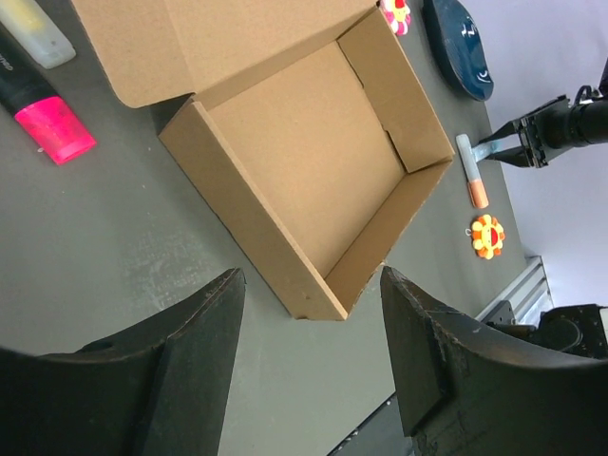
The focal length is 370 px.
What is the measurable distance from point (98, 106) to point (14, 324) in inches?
5.49

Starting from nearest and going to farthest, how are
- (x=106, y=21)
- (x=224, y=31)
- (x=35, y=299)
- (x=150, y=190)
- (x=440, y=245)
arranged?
1. (x=106, y=21)
2. (x=35, y=299)
3. (x=224, y=31)
4. (x=150, y=190)
5. (x=440, y=245)

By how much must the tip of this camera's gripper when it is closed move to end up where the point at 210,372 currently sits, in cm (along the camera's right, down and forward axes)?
(-2.8, 2.0, -4.8)

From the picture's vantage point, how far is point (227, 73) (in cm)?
23.5

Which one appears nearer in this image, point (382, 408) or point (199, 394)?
point (199, 394)

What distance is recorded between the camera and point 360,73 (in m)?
0.421

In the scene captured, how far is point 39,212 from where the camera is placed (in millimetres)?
210

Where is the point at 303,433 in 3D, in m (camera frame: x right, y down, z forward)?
(-0.004, 0.171, 0.307)

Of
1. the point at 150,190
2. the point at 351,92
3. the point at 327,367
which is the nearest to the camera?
the point at 150,190

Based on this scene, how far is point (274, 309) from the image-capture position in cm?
30.6

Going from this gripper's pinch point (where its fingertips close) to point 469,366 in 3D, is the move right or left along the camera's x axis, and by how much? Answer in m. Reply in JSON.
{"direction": "right", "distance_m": 0.027}

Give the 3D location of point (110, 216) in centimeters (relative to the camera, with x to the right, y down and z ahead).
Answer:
(-12.6, -0.8, 23.5)

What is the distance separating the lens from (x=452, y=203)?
1.762 feet

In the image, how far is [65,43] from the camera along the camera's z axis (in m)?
0.223

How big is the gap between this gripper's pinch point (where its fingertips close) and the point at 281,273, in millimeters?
132

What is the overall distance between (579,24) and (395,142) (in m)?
0.441

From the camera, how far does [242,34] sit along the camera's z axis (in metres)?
0.238

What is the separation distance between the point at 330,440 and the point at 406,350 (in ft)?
0.871

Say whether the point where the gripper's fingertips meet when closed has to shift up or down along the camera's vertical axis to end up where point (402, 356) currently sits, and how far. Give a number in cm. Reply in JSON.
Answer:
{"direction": "down", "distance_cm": 1.9}

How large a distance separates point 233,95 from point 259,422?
0.261 metres

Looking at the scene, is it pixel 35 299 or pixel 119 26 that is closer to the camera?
pixel 119 26

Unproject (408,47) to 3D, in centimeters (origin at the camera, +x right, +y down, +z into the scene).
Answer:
(14.0, -25.7, 52.1)

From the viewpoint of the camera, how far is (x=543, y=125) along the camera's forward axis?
529 mm

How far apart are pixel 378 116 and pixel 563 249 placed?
515 millimetres

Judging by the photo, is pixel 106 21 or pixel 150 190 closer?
pixel 106 21

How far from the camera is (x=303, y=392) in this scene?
0.314m

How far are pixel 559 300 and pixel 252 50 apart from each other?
786mm
